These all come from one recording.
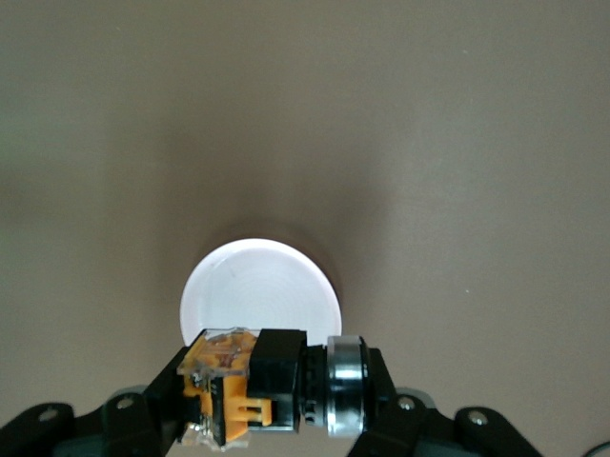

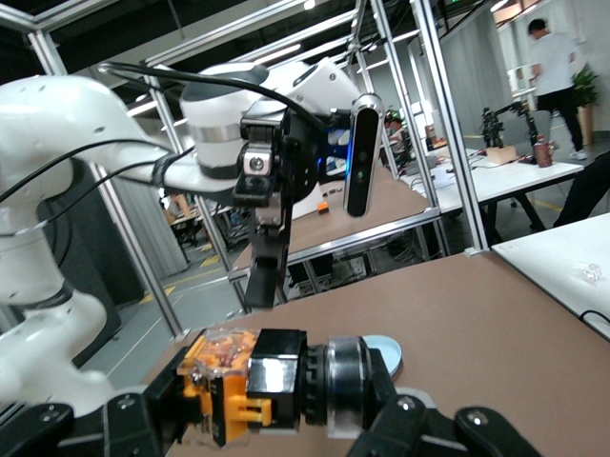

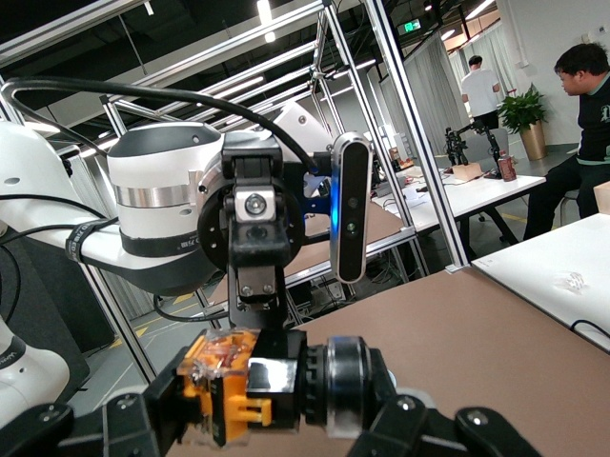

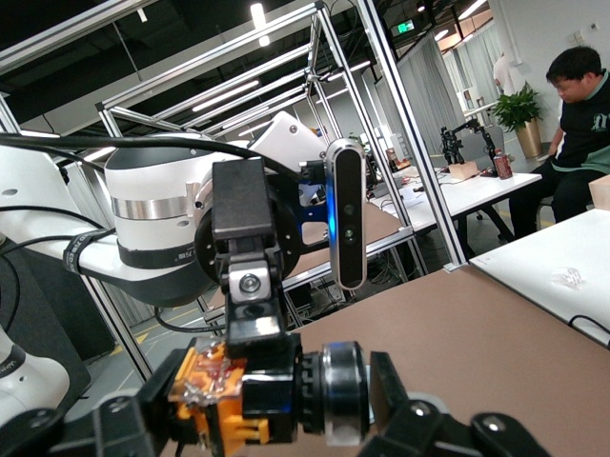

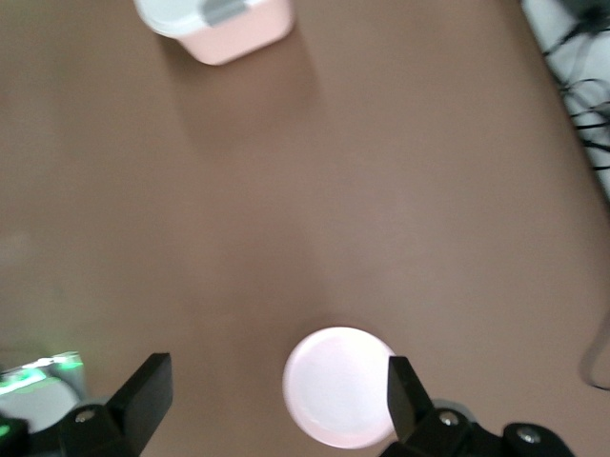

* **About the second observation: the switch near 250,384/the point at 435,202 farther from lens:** the point at 435,202
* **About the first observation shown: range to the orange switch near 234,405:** 120 mm
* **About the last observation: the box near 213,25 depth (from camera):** 526 mm
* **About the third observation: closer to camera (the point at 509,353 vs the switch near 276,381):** the switch near 276,381
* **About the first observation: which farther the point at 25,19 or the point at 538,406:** the point at 25,19
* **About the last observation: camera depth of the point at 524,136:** 589 mm
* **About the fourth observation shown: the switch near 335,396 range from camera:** 122 mm
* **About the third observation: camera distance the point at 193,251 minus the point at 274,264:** 112 mm
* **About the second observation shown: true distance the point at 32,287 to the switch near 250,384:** 672 mm
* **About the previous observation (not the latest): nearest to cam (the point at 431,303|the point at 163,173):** the point at 163,173
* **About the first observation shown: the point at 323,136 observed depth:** 393 mm
